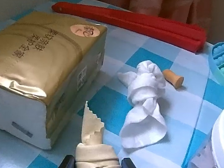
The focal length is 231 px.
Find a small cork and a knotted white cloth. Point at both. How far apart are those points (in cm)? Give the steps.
Small cork: at (173, 79), depth ≈ 26.7 cm
Knotted white cloth: at (145, 102), depth ≈ 20.7 cm
Difference across the image ≈ 5.5 cm
Depth difference = 26.7 - 20.7 = 6.0 cm
Total distance = √(difference across the image² + depth difference²) = √(5.5² + 6.0²) = 8.1 cm
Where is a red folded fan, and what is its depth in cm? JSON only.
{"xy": [131, 22], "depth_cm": 35.7}
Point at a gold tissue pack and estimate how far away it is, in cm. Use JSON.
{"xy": [36, 73], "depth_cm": 16.1}
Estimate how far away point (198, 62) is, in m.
0.326
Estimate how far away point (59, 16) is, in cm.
23.3
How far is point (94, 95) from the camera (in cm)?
24.1
